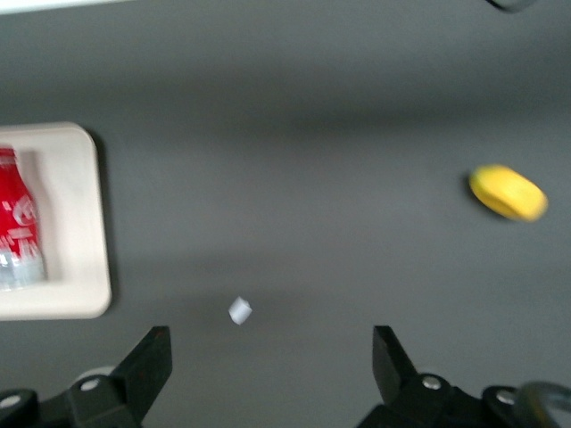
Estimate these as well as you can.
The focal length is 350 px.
Q: Depth reading at the tray? If it isn't there, say 'can't see it'.
A: Approximately 48.1 cm.
Q: What's the straight distance from the surface at (103, 99) over to the surface at (14, 22)?
A: Straight line: 15.3 cm.
Q: What depth would a depth sensor at the camera report for the surface at (508, 376)?
A: Approximately 46.3 cm.
